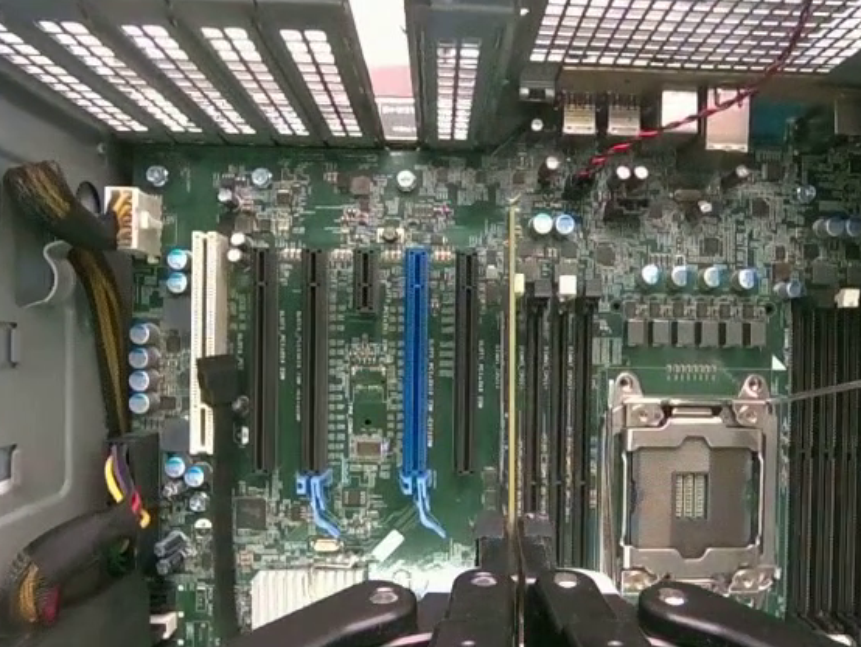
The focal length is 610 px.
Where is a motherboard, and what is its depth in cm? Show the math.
Location: (465, 335)
Edges: (134, 403), (834, 380)
Size in pixels = √((834 - 134)² + (403 - 380)²) = 700 px
Actual size ≈ 28.7 cm
Depth = focal length × actual size / size in pixels = 610 × 28.7 / 700 = 25.0 cm
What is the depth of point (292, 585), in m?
0.240
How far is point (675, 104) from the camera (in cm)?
22.9
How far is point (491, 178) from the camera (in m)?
0.254
